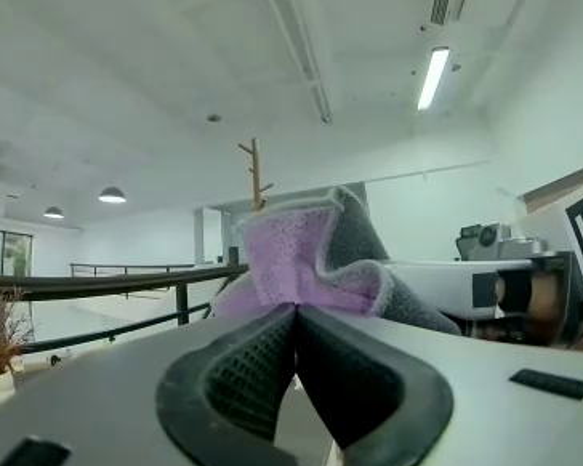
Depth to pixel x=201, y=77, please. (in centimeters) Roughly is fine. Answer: 295 centimeters
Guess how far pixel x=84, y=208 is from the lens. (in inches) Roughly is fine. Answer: 222 inches
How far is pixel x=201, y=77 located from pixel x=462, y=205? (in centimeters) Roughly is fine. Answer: 467 centimeters
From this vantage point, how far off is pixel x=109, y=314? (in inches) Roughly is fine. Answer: 203 inches
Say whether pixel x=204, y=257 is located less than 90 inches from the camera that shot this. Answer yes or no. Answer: no
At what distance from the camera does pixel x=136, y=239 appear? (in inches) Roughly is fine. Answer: 208 inches
